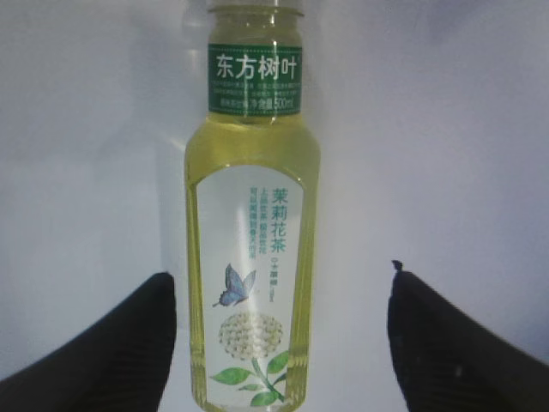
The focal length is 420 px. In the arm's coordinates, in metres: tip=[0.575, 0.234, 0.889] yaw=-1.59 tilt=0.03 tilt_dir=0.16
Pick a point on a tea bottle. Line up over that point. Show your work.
Tea bottle: at (250, 214)
Where the gripper would land: (282, 226)
Gap right in the image ≈ -0.013 m
Gap up in the image ≈ 0.006 m
Image right, in the arm's axes = (cos(yaw), sin(yaw)) = (cos(-1.59), sin(-1.59)) = (-0.019, -1.000)
Image up, in the arm's axes = (-sin(yaw), cos(yaw)) = (1.000, -0.019)
Move = gap right * image right + gap up * image up = -0.013 * (-0.019, -1.000) + 0.006 * (1.000, -0.019) = (0.006, 0.013) m
Target = tip + move = (0.575, 0.234) + (0.006, 0.013) = (0.581, 0.247) m
Distance to move = sqrt(0.006^2 + 0.013^2) = 0.014 m
Lined up already (within 0.02 m)? 0.014 < 0.02, so yes
